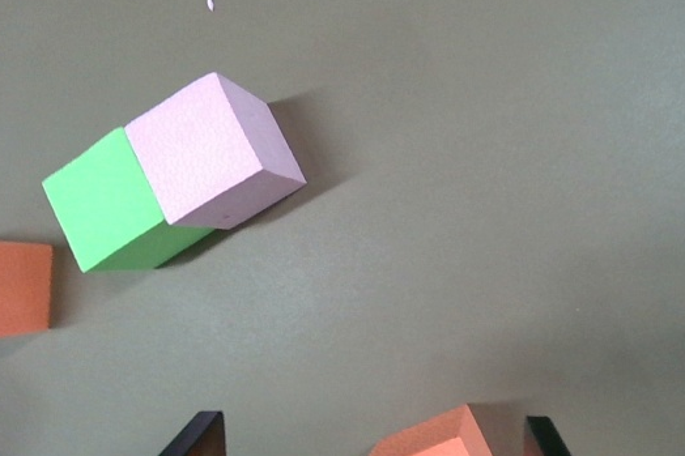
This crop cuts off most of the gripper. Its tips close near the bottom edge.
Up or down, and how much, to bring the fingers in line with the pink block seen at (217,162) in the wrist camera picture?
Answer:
up 9.8 cm
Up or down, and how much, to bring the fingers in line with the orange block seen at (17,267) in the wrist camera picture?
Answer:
up 3.7 cm
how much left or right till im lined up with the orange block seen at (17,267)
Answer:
left 24.2 cm
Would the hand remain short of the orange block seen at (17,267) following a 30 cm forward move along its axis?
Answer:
no
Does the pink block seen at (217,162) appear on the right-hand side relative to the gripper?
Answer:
no
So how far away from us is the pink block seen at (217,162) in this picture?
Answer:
26.1 cm
